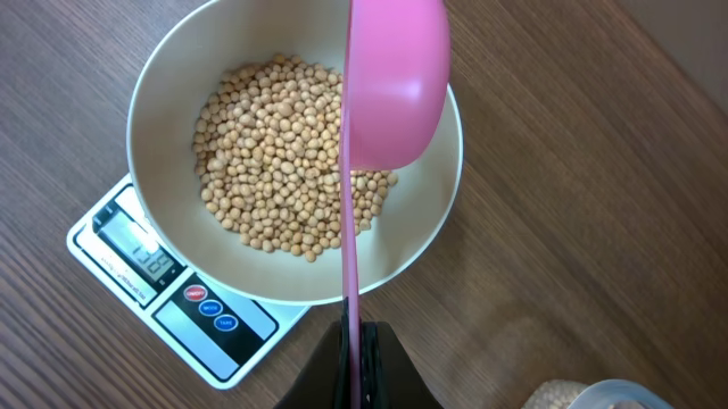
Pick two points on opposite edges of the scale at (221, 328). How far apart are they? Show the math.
Real size ≈ 15.1 cm
Edge pixels: (102, 199), (266, 352)
Size in pixels = sqrt((266 - 102)^2 + (352 - 199)^2) = 224 px
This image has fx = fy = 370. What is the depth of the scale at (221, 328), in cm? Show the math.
Distance from the camera = focal length * real size / size in pixels = 370 * 15.1 / 224 = 24.9 cm
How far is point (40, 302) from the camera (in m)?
0.25
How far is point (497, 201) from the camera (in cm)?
30.9
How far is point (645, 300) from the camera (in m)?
0.32
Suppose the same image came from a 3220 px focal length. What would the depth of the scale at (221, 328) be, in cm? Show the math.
Distance from the camera = focal length * real size / size in pixels = 3220 * 15.1 / 224 = 217.1 cm
